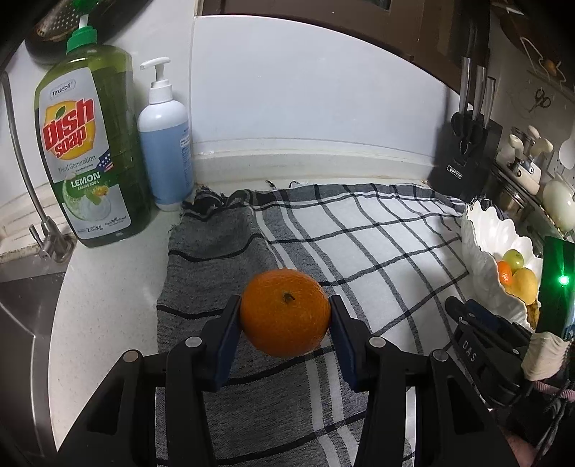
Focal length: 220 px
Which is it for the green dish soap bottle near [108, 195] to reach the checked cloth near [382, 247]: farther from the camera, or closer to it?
Farther
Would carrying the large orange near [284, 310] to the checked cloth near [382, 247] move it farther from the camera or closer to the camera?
Farther
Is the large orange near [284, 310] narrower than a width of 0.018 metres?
No
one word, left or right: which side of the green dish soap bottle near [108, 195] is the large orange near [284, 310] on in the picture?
Right
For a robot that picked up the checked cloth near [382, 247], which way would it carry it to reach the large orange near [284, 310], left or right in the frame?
Left
